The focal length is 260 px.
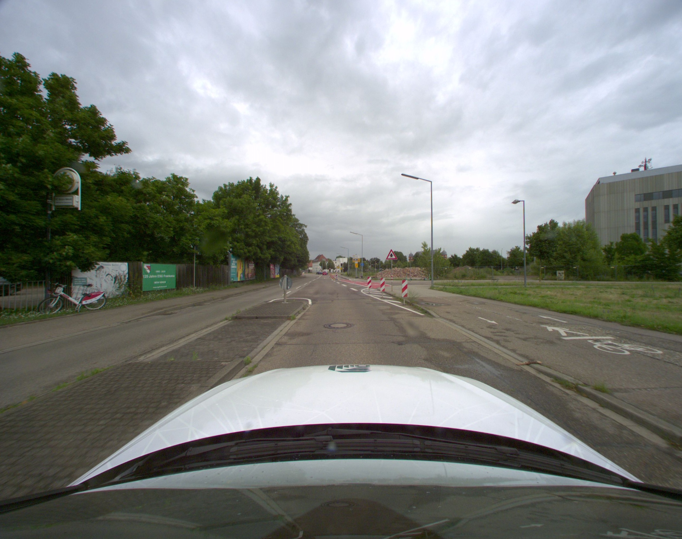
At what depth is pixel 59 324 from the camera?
7644 millimetres

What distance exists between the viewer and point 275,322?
7749mm

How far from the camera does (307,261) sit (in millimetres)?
64438

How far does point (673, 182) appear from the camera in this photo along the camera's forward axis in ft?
194

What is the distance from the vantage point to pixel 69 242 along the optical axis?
9038 mm

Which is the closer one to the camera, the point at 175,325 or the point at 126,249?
the point at 175,325

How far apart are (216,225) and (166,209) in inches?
121

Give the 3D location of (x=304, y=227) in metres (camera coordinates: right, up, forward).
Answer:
(-10.27, 10.03, 63.52)

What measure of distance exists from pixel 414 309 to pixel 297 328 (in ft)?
16.6

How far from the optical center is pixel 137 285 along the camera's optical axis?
43.0 ft

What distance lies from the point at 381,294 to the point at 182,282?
42.9 ft

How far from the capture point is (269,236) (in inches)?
1224

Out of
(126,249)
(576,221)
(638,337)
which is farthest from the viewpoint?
(576,221)

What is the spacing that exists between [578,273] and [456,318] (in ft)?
130

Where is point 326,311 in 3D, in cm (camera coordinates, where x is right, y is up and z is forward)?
(-71, -161, 964)

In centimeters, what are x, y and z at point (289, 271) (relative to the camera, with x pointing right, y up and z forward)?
(-1307, -73, 5935)

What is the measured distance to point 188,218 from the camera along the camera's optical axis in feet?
57.1

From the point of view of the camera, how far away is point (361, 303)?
38.6ft

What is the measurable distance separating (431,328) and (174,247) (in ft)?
57.4

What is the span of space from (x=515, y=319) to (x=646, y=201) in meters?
88.4

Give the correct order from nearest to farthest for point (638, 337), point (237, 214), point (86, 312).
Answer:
1. point (638, 337)
2. point (86, 312)
3. point (237, 214)

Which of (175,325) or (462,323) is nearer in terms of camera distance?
(462,323)

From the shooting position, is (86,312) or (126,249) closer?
(86,312)
